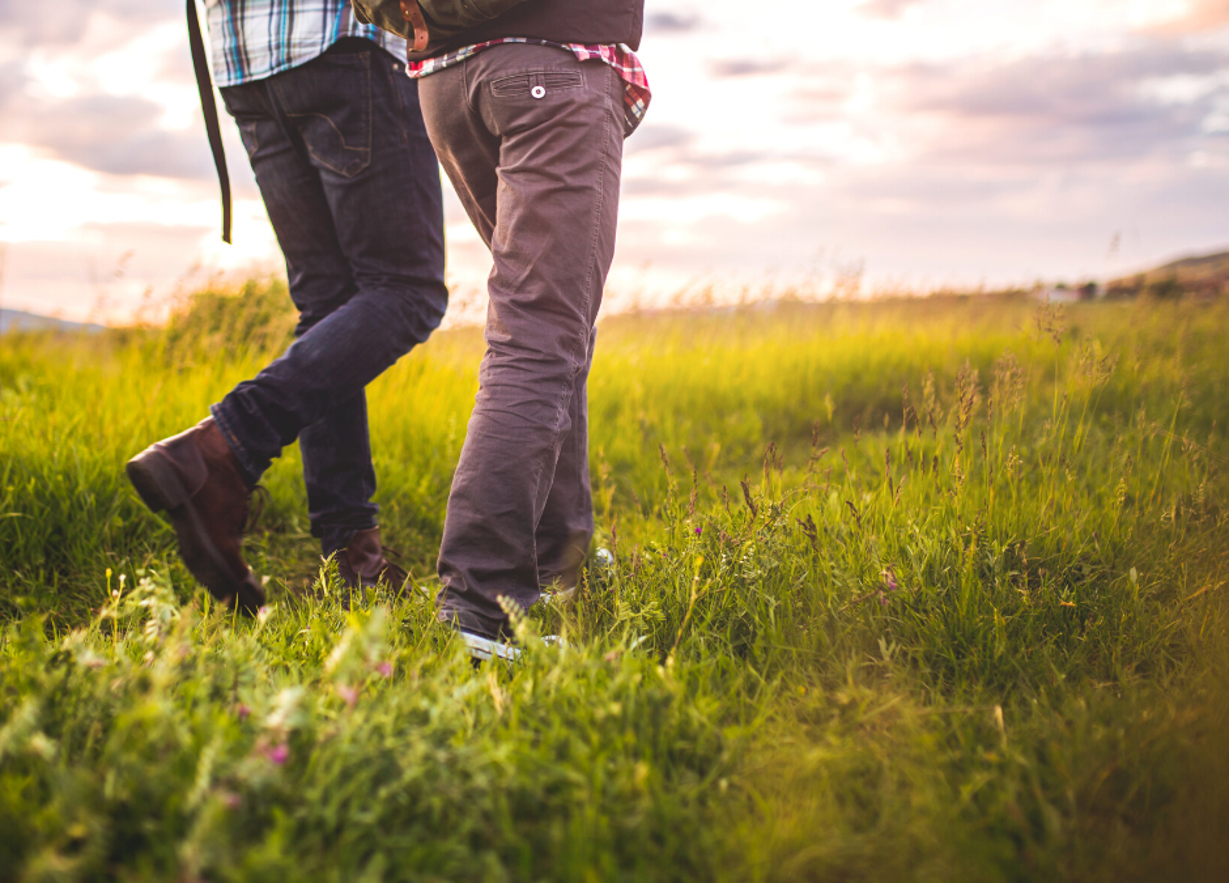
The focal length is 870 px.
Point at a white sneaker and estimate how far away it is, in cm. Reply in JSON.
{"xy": [498, 646], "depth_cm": 120.0}
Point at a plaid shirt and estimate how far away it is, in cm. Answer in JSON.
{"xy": [581, 52], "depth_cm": 123.3}
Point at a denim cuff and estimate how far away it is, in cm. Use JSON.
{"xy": [235, 446], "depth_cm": 143.1}
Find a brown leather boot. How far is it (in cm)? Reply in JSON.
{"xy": [202, 506], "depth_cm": 139.6}
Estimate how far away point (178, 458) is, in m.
1.373
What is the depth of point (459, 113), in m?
1.293
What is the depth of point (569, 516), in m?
1.521
